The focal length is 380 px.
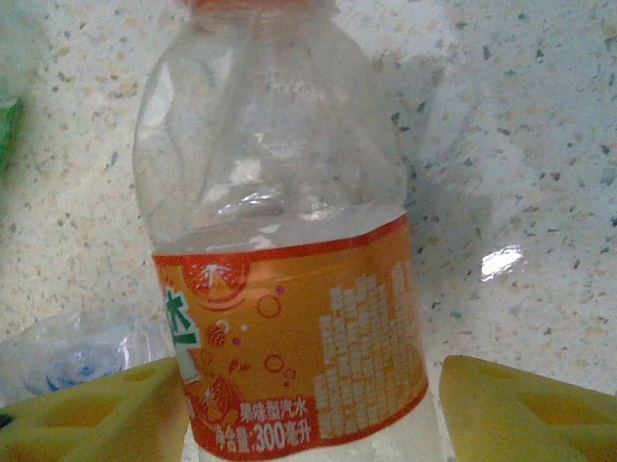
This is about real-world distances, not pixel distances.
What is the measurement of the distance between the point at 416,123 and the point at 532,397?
69 millimetres

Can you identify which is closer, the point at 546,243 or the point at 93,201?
the point at 546,243

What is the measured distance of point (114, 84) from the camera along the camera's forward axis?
112 mm

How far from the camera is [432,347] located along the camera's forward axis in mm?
123

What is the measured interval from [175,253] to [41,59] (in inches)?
3.51

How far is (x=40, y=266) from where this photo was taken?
14.0cm

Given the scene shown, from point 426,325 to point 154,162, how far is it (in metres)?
0.100

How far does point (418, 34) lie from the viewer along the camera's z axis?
0.308 feet

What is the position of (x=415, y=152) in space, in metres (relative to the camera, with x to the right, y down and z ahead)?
(0.029, -0.023, 0.104)

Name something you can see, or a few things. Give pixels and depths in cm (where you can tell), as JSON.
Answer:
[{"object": "orange-label bottle", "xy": [290, 318], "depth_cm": 6.9}, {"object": "clear bottle", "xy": [72, 360]}]

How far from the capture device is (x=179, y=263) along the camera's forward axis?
0.071 meters

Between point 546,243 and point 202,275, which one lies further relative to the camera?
point 546,243

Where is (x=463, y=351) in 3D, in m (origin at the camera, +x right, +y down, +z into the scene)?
(0.049, 0.038, 0.121)

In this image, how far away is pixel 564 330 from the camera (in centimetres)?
11.3

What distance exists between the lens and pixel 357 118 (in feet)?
0.336

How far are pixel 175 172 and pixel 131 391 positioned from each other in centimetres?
6.7

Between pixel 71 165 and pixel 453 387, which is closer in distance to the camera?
pixel 453 387

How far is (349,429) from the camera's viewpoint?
75mm
